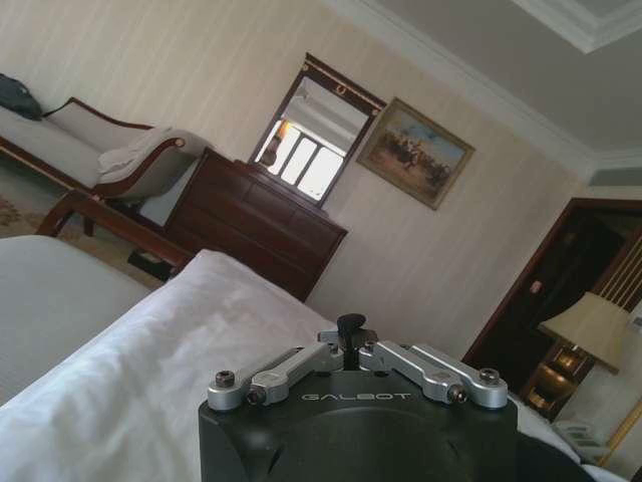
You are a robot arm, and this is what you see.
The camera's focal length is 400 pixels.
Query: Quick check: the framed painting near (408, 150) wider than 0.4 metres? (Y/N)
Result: Y
